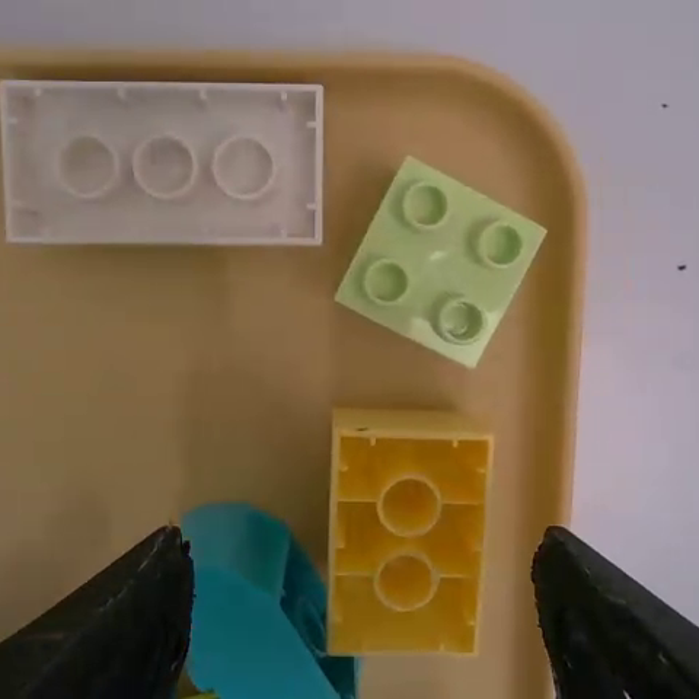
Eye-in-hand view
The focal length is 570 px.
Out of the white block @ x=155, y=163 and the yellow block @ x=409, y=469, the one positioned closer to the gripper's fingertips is the yellow block.
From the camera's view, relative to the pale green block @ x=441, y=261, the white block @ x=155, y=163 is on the left.
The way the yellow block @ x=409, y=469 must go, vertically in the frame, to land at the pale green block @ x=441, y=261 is up.
